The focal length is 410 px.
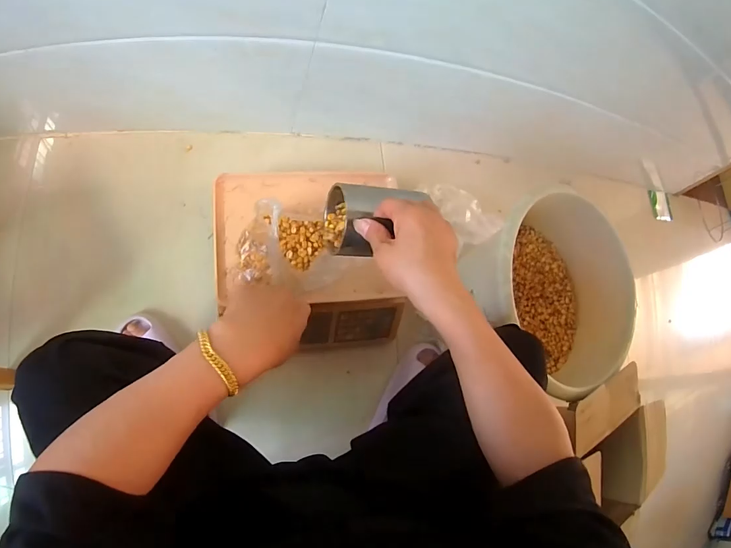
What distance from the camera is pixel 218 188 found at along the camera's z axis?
0.644 m

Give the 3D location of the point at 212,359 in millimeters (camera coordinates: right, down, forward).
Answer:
(-112, 66, 286)

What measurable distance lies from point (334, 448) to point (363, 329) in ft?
0.767

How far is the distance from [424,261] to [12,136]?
93.7 centimetres

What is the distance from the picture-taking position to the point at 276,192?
2.226ft

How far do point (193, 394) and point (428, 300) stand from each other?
20.7cm

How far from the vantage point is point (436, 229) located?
375 mm

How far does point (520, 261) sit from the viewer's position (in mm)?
735

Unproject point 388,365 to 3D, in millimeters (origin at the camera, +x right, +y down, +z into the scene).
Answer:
(48, 178, 787)

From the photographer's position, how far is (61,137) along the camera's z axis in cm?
66.9

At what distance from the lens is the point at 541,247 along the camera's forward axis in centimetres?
74.2

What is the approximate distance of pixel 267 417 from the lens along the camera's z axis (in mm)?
706

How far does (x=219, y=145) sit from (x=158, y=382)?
0.658 meters

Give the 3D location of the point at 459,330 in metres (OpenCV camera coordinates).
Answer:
(0.085, 0.050, 0.355)

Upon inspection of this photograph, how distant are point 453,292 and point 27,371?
0.375 meters

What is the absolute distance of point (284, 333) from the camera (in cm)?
35.4

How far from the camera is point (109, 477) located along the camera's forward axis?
209 millimetres
